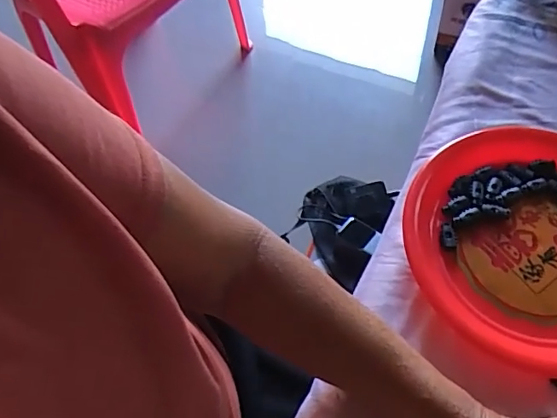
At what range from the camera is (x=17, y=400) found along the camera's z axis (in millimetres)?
225

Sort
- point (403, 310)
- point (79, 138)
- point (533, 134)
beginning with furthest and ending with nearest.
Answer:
point (533, 134), point (403, 310), point (79, 138)

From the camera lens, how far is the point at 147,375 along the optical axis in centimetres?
27.6

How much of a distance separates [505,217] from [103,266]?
37.8cm

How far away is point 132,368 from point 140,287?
4.1 cm

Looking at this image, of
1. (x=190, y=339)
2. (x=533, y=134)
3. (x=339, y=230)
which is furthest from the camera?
(x=339, y=230)

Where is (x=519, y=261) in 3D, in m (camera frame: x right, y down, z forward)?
(0.230, 0.050, 0.454)

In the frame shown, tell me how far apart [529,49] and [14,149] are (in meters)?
0.590

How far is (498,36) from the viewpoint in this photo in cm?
61.7

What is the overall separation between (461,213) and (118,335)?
344mm

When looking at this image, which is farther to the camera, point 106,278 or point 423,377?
point 423,377

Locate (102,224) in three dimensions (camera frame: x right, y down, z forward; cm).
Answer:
(-8.0, 0.8, 25.0)

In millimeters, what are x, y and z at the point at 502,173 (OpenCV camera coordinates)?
(234, -37, 503)

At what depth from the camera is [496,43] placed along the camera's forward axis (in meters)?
0.609

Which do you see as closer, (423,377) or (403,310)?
(423,377)

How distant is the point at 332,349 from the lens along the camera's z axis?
37.4 centimetres

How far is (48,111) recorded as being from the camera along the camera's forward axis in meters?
0.254

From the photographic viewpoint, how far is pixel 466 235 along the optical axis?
0.473m

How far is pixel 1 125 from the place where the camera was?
22.0cm

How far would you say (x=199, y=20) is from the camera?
1.379m

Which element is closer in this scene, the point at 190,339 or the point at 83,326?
the point at 83,326

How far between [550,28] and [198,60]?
1120 millimetres

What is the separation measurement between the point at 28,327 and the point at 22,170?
0.065 metres
